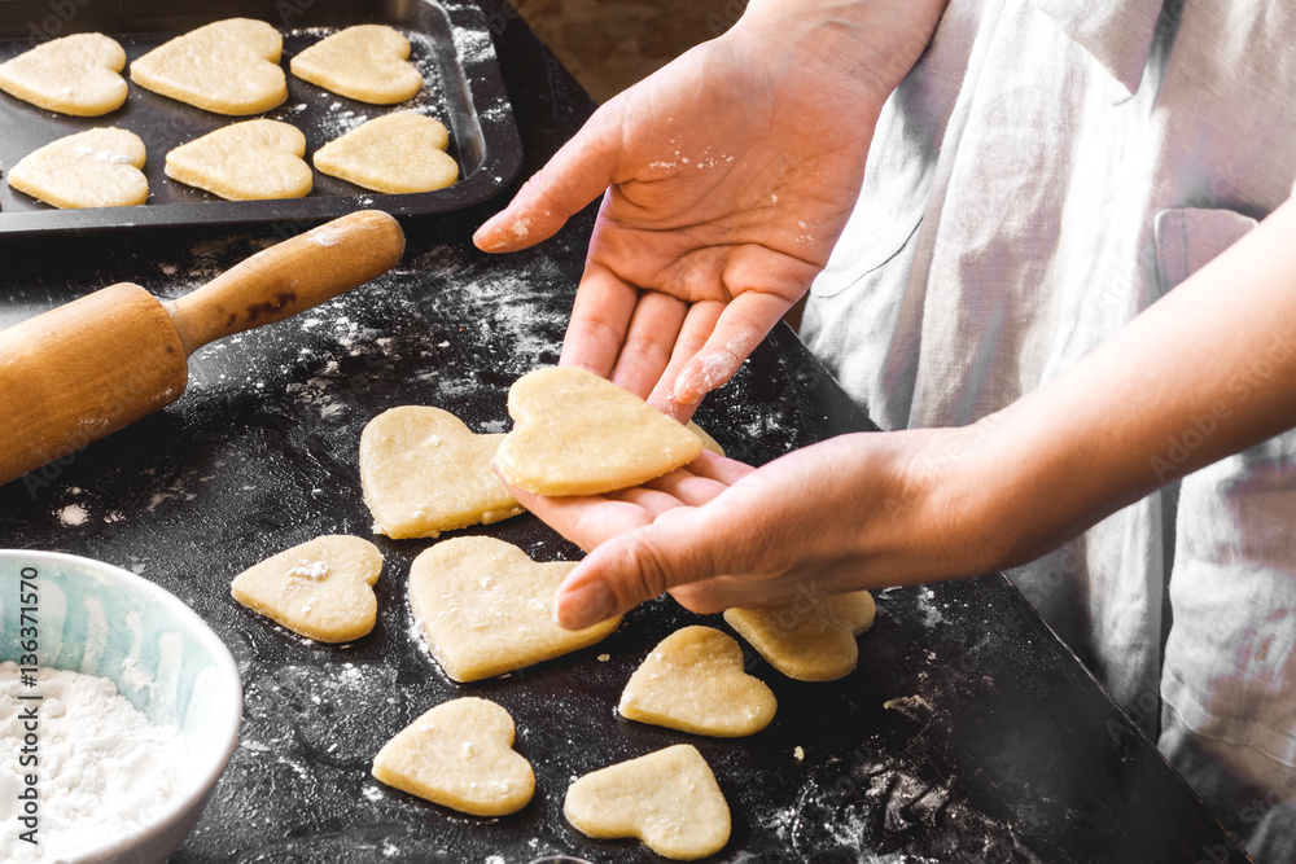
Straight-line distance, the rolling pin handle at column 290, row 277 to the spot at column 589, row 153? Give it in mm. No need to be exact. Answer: About 114 mm
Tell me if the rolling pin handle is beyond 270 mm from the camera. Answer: Yep
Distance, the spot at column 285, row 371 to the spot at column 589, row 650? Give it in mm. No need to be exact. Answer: About 162 mm
